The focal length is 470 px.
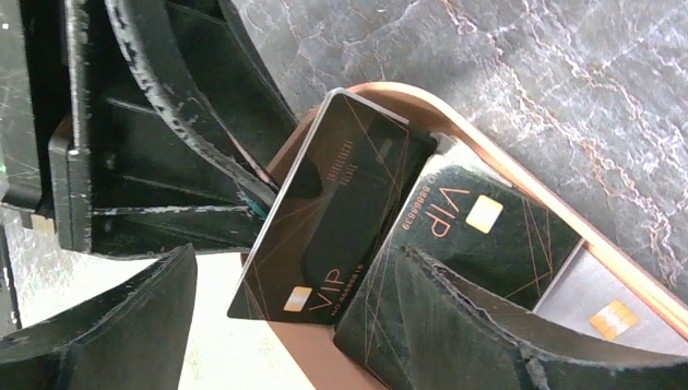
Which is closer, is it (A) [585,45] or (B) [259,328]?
(A) [585,45]

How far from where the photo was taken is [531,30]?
176mm

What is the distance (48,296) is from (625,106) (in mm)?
353

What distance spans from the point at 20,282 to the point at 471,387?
1.195 feet

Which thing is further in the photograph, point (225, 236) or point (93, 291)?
point (93, 291)

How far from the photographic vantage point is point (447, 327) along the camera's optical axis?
103 millimetres

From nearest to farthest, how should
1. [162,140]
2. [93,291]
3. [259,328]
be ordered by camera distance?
1. [162,140]
2. [259,328]
3. [93,291]

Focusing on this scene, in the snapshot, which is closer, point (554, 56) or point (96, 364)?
point (96, 364)

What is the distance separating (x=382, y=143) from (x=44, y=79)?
10.0 centimetres

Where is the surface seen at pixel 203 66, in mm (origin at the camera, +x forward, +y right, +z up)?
(168, -51, 47)

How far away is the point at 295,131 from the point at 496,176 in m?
0.075

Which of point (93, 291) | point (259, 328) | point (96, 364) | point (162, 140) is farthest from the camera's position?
point (93, 291)

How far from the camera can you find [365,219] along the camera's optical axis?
0.170 metres

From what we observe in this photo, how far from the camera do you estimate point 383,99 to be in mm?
156

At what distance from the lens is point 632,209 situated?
0.525 ft

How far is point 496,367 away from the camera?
0.079 meters

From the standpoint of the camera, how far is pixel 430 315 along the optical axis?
115 millimetres

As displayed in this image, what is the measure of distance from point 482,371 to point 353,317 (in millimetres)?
102

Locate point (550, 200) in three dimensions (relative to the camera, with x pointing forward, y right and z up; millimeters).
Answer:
(152, 64, -2)

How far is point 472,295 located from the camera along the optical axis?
4.05 inches

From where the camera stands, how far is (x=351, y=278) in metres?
0.180

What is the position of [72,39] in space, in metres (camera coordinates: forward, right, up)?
(0.093, -0.056, 0.032)
